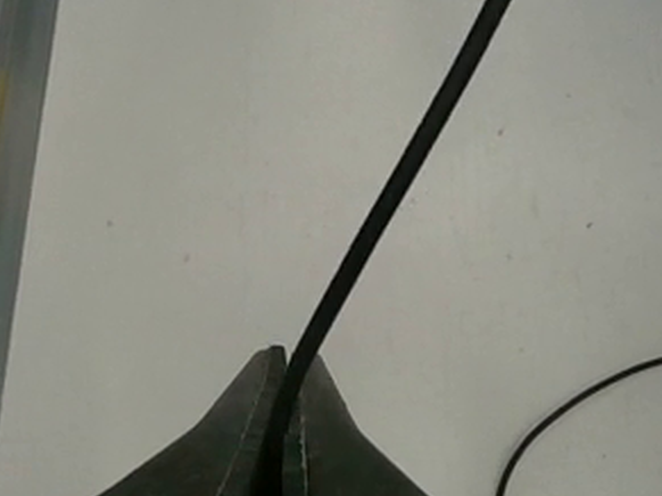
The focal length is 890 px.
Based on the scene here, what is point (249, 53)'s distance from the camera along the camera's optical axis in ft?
1.335

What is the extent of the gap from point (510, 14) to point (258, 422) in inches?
13.04

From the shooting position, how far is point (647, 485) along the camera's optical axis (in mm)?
299

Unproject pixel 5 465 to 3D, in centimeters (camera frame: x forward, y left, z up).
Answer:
(32.4, 12.0, -8.0)

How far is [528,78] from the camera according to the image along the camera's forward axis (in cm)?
38.5

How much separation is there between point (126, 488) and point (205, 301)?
261mm

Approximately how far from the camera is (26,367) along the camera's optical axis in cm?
34.2

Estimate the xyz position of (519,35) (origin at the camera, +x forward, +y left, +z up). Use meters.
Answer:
(0.397, -0.083, 0.094)

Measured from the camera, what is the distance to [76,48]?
41.9 cm

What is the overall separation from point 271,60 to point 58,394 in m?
0.174

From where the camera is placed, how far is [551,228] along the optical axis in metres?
0.349

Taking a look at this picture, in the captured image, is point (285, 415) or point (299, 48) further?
point (299, 48)

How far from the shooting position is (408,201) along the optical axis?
0.361m

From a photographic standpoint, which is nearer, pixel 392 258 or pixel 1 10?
pixel 392 258

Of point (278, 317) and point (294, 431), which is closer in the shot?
point (294, 431)

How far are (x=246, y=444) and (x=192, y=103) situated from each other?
1.024 ft

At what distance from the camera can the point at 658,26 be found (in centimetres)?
39.2
